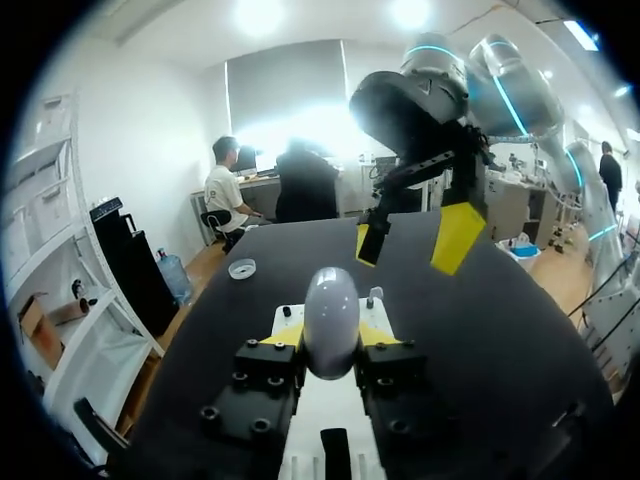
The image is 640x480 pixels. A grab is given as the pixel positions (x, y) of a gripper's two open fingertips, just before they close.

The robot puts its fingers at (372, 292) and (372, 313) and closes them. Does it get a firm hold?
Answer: Yes

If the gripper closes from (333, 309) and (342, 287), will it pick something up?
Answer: No

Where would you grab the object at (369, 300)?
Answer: [[360, 305], [388, 300]]

